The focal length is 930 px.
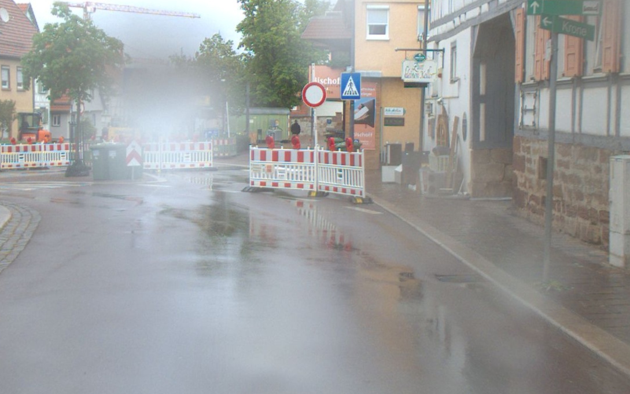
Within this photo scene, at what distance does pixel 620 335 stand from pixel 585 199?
6.13m

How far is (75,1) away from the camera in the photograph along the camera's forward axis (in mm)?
26690

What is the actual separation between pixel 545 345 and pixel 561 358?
342 mm

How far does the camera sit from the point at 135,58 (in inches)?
1248

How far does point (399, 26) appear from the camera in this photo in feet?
112

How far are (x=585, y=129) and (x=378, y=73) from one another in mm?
21561

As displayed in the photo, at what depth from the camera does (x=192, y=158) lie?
35142mm

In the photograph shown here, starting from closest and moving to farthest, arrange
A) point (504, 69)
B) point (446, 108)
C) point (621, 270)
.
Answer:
point (621, 270) → point (504, 69) → point (446, 108)

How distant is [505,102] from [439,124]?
4610 millimetres

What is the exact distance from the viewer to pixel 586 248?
12.2 meters

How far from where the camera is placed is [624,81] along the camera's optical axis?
11657 mm

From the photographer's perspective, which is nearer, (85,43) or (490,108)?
(490,108)

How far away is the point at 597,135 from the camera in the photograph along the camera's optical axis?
12.5 metres

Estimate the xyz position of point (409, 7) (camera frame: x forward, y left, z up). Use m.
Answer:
(34.02, -3.45, 6.61)

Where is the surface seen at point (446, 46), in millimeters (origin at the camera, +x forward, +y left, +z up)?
(23806, -3344, 3646)

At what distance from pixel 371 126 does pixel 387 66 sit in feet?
7.09

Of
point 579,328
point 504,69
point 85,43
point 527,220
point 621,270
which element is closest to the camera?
point 579,328

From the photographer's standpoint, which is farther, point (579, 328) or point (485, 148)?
point (485, 148)

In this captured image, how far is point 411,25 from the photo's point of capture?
34062 mm

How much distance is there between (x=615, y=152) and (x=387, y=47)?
22782 mm

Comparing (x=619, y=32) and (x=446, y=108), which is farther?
(x=446, y=108)

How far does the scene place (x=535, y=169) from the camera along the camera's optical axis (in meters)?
15.6

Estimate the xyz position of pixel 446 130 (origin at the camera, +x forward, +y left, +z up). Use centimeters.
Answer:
(2359, -329, 161)
